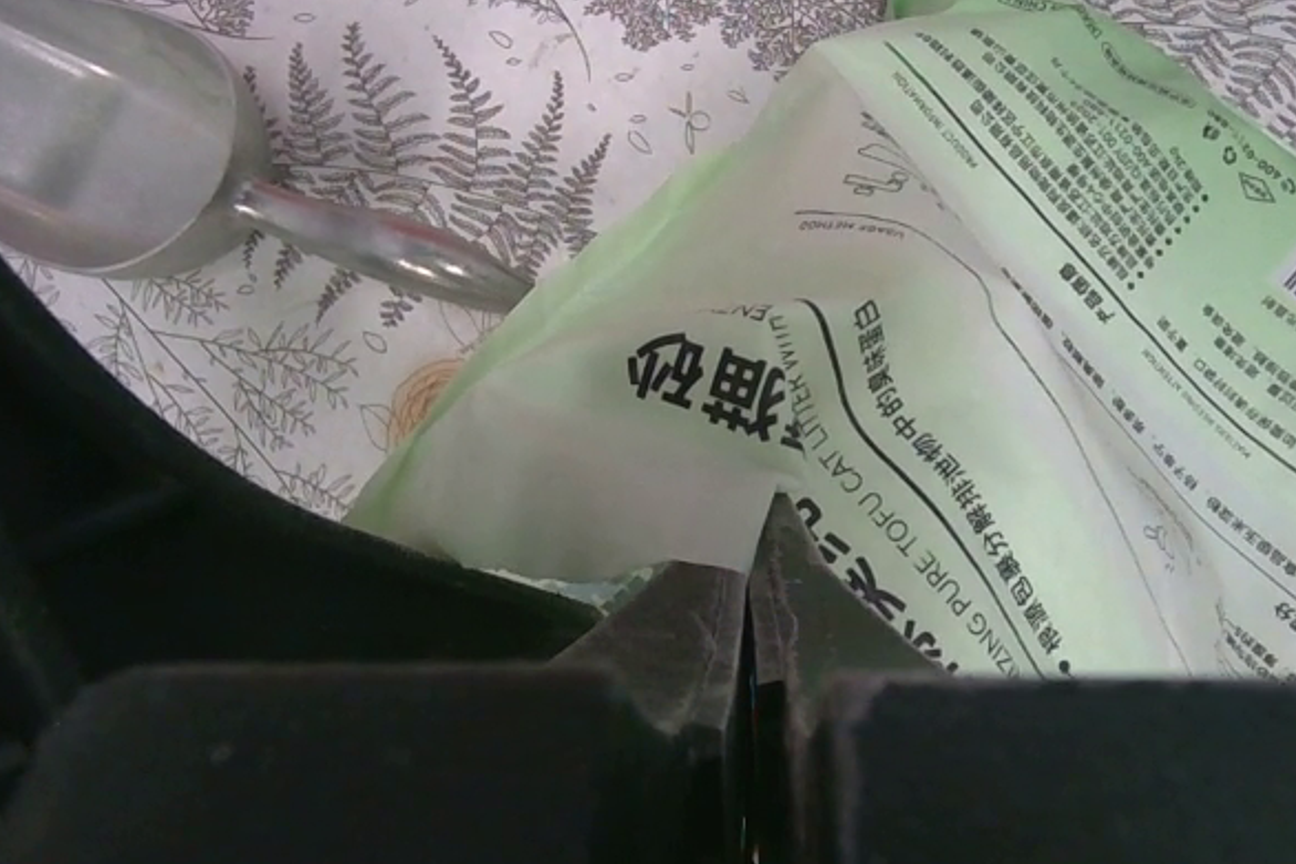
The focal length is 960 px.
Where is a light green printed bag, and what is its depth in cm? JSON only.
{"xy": [1162, 445], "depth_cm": 22.6}
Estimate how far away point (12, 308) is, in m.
0.082
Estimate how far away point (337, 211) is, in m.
0.266
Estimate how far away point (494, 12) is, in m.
0.318
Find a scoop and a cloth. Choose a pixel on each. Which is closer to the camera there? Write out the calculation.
Scoop: at (76, 109), depth: about 26.4 cm
Cloth: at (511, 20), depth: about 31.8 cm
Comparison: 26.4 < 31.8
Closer: scoop
